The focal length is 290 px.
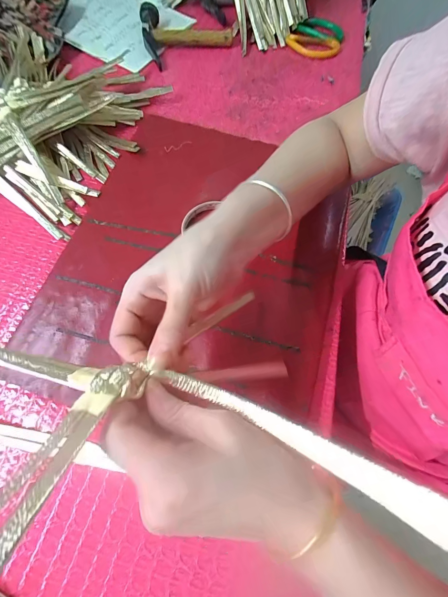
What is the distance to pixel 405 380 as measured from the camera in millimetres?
274

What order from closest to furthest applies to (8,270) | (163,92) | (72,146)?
(8,270)
(72,146)
(163,92)

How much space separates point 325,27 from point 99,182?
514mm

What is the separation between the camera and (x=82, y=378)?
0.151 metres

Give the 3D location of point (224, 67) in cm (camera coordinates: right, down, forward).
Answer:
(0.0, -39.4, 49.2)

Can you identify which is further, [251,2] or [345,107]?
[251,2]

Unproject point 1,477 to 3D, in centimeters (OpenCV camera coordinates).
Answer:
(-20.5, 16.5, 26.6)

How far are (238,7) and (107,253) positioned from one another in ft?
1.654

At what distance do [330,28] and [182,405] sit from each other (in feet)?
2.316

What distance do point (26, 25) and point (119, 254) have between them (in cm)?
47.7

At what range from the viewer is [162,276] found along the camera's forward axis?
0.186 metres

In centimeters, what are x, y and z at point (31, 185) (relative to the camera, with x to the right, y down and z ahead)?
(-25.1, -14.7, 37.7)

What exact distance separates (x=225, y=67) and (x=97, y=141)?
10.15 inches

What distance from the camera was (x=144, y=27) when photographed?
495 mm

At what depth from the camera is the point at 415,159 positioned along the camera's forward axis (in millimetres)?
250

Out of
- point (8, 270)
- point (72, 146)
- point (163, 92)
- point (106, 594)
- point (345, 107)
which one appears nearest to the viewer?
point (106, 594)

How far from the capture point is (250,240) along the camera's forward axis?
213 mm

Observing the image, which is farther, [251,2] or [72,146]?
[251,2]

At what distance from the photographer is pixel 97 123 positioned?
42.9 centimetres

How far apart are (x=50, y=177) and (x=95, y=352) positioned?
0.767 feet

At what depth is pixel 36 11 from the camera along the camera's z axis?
0.489m

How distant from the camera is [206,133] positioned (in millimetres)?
418

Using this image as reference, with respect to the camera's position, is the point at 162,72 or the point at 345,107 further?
the point at 162,72
